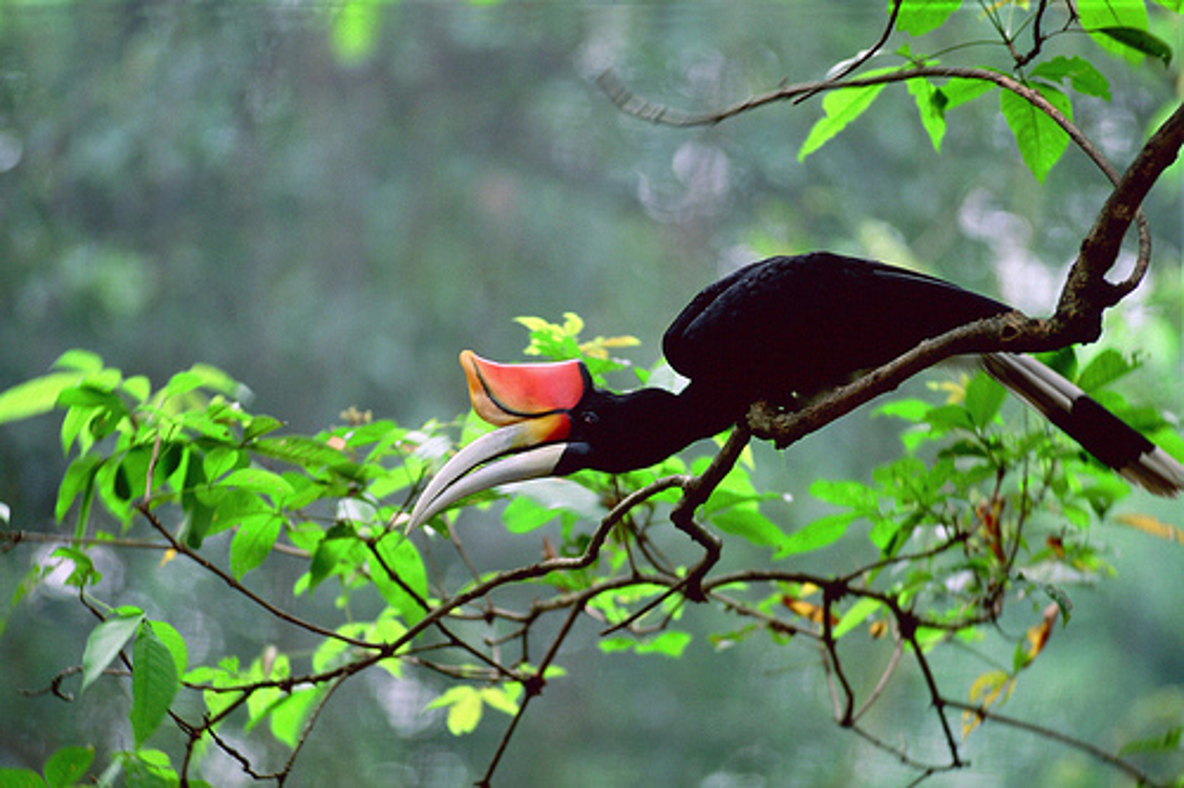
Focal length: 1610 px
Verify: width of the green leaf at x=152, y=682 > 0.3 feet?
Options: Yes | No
No

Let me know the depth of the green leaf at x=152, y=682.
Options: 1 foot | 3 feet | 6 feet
6 feet

